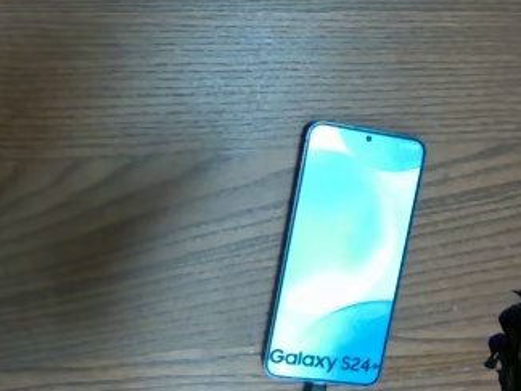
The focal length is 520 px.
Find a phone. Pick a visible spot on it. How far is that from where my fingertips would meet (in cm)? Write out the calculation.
Where the fingertips would meet: at (213, 339), depth: about 9.5 cm
Phone: at (362, 163), depth: about 31.0 cm
Ahead = object depth - fingertip depth = 31.0 - 9.5 = 21.5 cm
Right of the fingertips: about 8.6 cm
Down from the fingertips: about -2.8 cm
Total distance = sqrt(ahead^2 + right^2 + down^2) = sqrt(21.5^2 + 8.6^2 + (-2.8)^2) = 23.3 cm
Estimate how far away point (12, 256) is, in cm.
29.7
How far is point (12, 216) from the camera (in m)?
0.295
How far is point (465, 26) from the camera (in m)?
0.319
